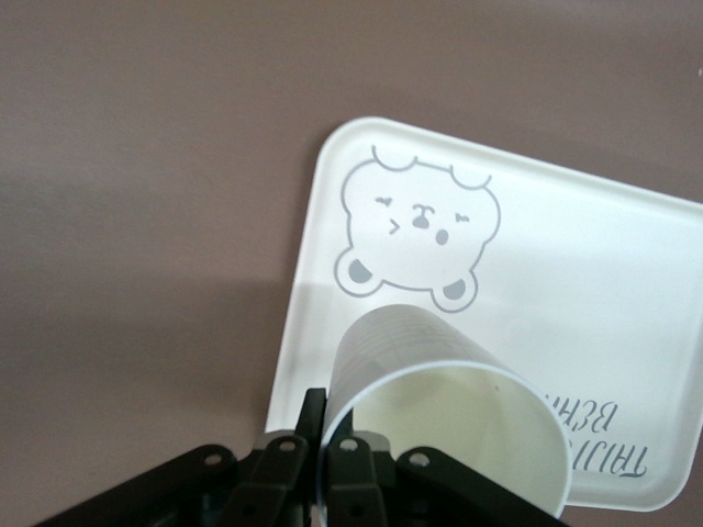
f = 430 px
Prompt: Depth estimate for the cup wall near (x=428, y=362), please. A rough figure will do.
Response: About 125 millimetres

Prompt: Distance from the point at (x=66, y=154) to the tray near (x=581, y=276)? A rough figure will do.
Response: About 318 millimetres

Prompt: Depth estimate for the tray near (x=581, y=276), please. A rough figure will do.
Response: About 284 millimetres

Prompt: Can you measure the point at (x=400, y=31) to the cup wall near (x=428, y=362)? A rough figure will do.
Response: About 208 millimetres

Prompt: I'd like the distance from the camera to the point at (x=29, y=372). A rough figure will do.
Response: About 233 millimetres

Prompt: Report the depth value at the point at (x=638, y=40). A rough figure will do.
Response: About 276 millimetres

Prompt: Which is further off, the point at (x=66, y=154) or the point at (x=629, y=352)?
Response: The point at (x=629, y=352)

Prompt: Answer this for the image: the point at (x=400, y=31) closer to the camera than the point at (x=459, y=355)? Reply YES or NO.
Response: NO

